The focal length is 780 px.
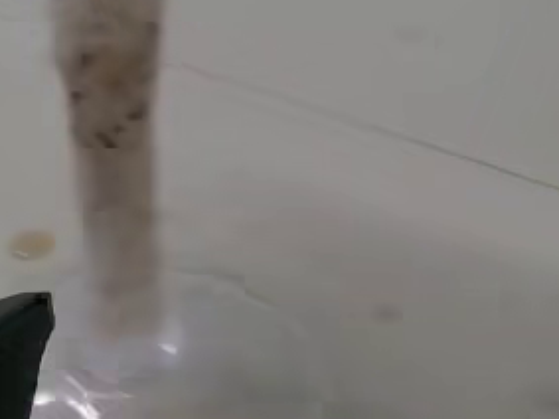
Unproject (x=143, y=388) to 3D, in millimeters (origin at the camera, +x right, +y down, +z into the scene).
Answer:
(-24, 31, 133)

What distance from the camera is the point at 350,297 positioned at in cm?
15.7

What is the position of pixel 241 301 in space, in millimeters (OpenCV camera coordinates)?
(-8, 18, 153)

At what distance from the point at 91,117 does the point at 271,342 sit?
0.06m

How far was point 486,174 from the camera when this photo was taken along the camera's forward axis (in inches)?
8.03

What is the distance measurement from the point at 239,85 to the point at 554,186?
98 millimetres

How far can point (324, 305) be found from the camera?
15.4 cm

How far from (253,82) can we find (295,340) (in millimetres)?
121

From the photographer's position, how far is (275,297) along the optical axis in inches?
6.09

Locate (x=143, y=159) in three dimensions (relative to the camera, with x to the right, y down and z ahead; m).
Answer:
(-0.020, -0.007, 0.110)

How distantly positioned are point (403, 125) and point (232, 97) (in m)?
0.05

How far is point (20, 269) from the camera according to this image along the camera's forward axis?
15.6 cm

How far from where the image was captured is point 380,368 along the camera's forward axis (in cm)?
14.0

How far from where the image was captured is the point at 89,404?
129 millimetres

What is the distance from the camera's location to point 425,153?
213 mm

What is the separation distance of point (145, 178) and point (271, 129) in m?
0.11

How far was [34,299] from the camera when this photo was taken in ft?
0.29
